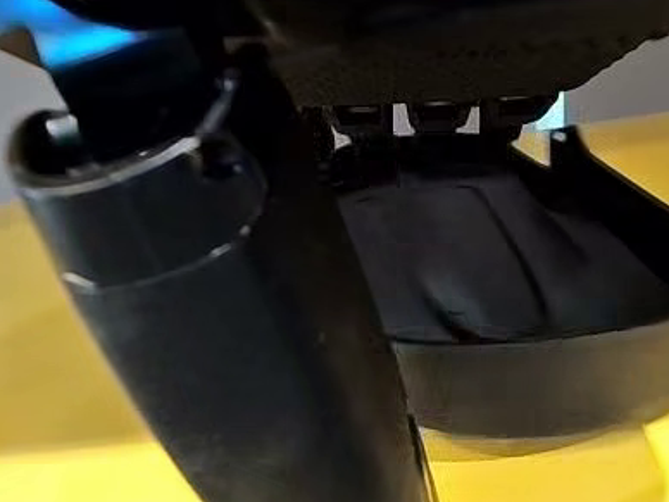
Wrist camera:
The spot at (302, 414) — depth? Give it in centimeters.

Approximately 6.5 centimeters.

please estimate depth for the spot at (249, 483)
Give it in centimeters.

Approximately 6.7 centimeters.

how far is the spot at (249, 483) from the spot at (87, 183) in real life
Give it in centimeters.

Approximately 4.1 centimeters.

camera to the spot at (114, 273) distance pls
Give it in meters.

Approximately 0.057 meters.

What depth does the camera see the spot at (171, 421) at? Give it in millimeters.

Approximately 64 millimeters.

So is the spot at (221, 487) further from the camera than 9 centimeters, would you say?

No.

